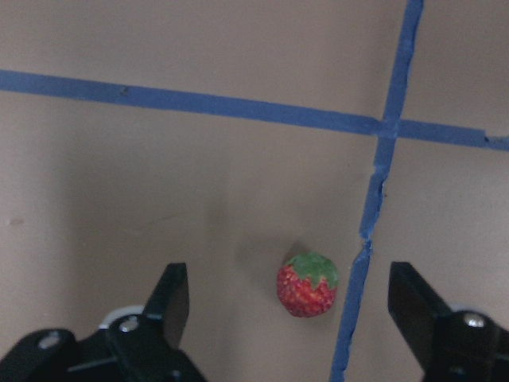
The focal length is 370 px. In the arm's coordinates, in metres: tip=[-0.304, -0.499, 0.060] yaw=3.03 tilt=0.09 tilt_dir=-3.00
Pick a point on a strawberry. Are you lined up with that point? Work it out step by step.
Strawberry: pixel (306, 278)
Spot straight below the gripper: (275, 242)
Error right in the picture ~ 0.013 m
Error up in the picture ~ -0.011 m
Picture right, in the arm's axes = (cos(yaw), sin(yaw)) = (cos(3.03), sin(3.03)) = (-0.994, 0.111)
Picture up, in the arm's axes = (-sin(yaw), cos(yaw)) = (-0.111, -0.994)
Move = error right * picture right + error up * picture up = 0.013 * (-0.994, 0.111) + (-0.011) * (-0.111, -0.994) = (-0.012, 0.012) m
Goal = tip + move = (-0.304, -0.499) + (-0.012, 0.012) = (-0.316, -0.487) m
Distance to move = sqrt((-0.012)**2 + 0.012**2) = 0.017 m
Lined up (within 0.02 m)? 0.017 < 0.02, so yes
